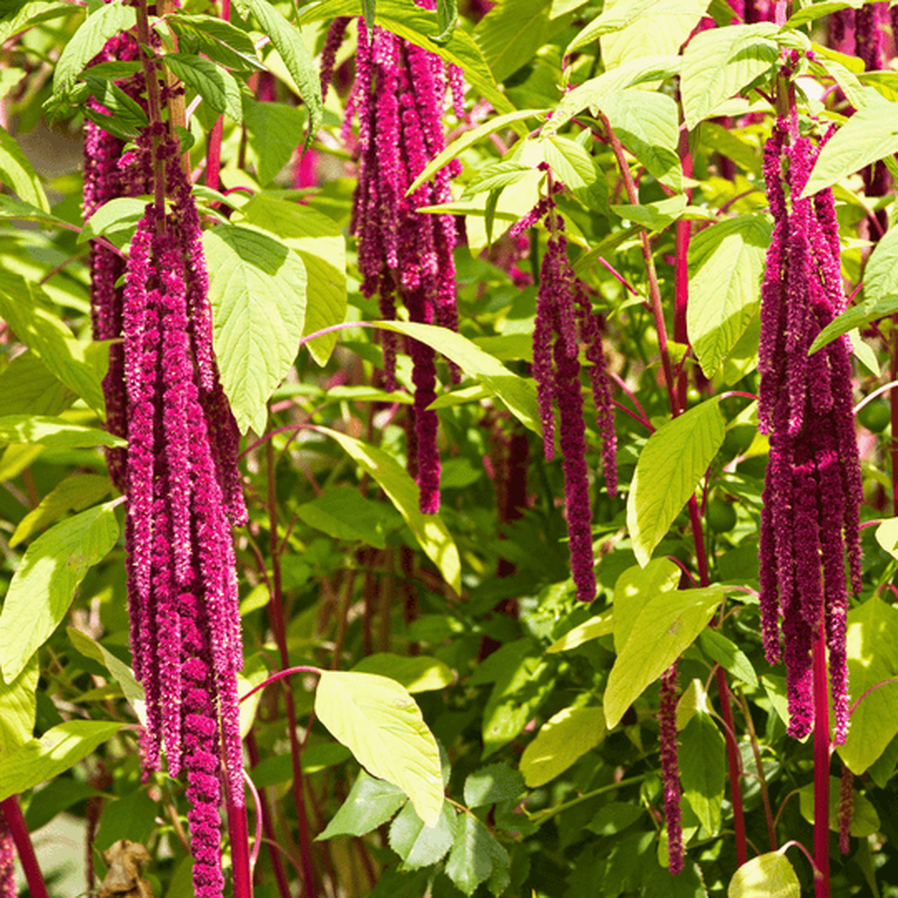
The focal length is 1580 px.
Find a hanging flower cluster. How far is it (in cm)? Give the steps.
Position in the image: (182, 511)
Endpoints: (155, 125), (208, 897)
Size in the image = sqrt((208 - 155)^2 + (897 - 125)^2) = 774 px
True size: about 48.3 cm
Distance = focal length * true size / size in the image = 1580 * 48.3 / 774 = 98.6 cm
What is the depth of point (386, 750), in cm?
106.5
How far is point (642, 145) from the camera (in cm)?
101.7
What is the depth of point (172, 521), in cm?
98.6
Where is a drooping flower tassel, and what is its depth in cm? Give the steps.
Position in the image: (804, 439)
Endpoints: (784, 120), (809, 729)
Size in the image = sqrt((809 - 784)^2 + (729 - 120)^2) = 610 px
True size: about 38.8 cm
Distance = focal length * true size / size in the image = 1580 * 38.8 / 610 = 100.5 cm
